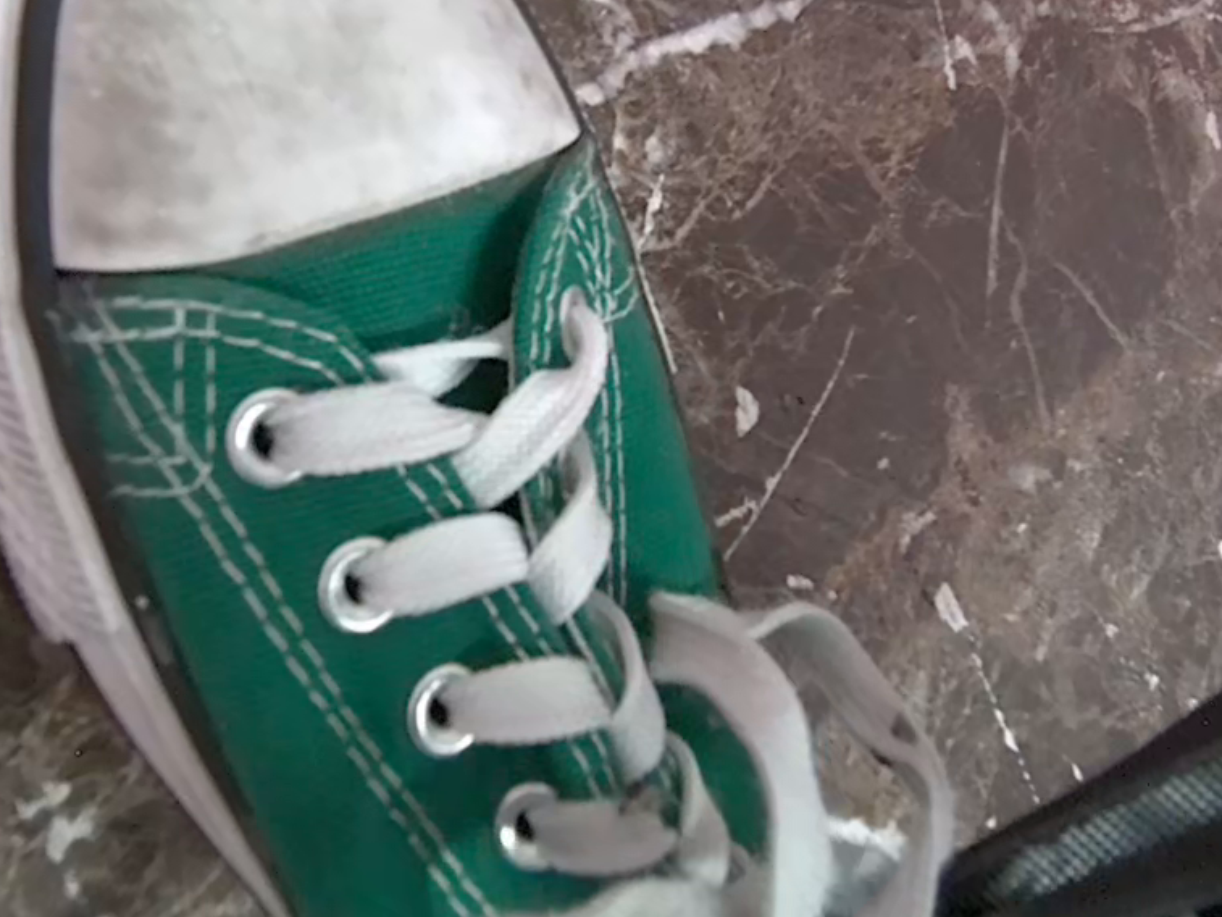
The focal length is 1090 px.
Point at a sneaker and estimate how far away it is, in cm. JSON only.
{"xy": [301, 334], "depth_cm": 11.4}
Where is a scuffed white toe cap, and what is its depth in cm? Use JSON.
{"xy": [301, 71], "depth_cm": 11.8}
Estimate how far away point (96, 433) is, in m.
0.11
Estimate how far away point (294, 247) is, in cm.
11.6
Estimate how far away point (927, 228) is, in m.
0.24
